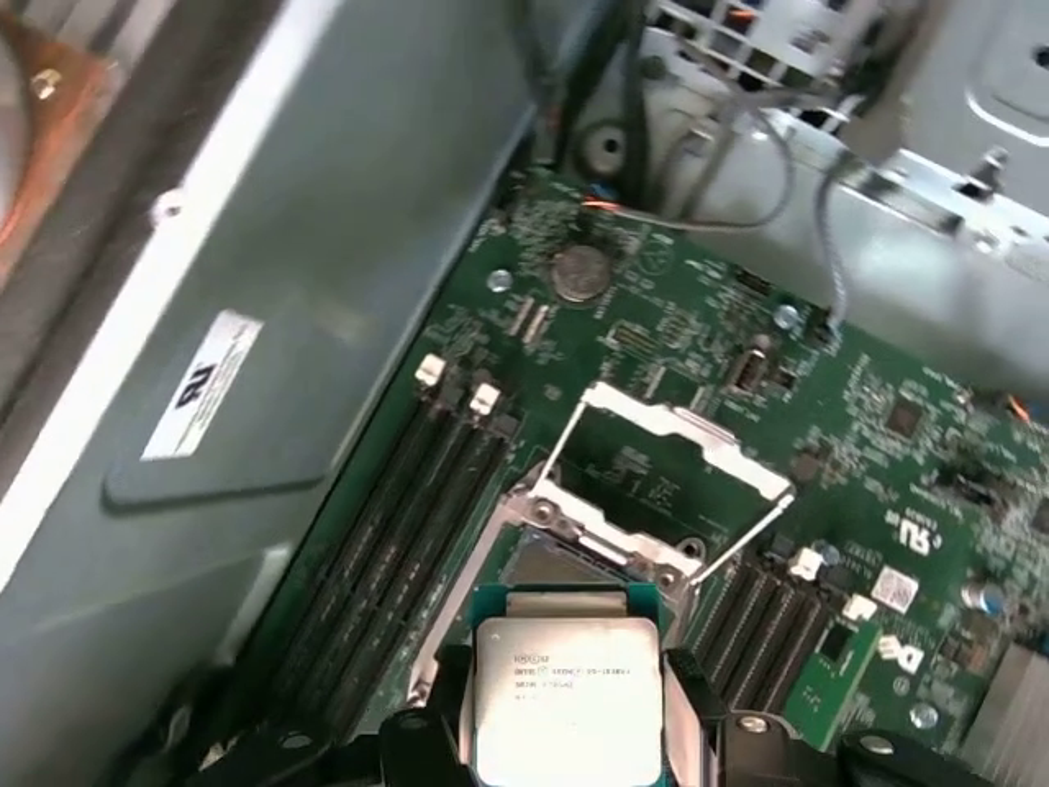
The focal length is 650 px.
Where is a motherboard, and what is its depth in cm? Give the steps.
Pixel: (610, 368)
Edge pixels: (369, 426), (973, 724)
Size in pixels = sqrt((973 - 369)^2 + (724 - 426)^2) = 674 px
Real size: about 22.7 cm
Depth = focal length * real size / size in pixels = 650 * 22.7 / 674 = 21.9 cm
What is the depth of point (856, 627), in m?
0.197
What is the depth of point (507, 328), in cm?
22.9
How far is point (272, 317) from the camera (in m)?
0.133
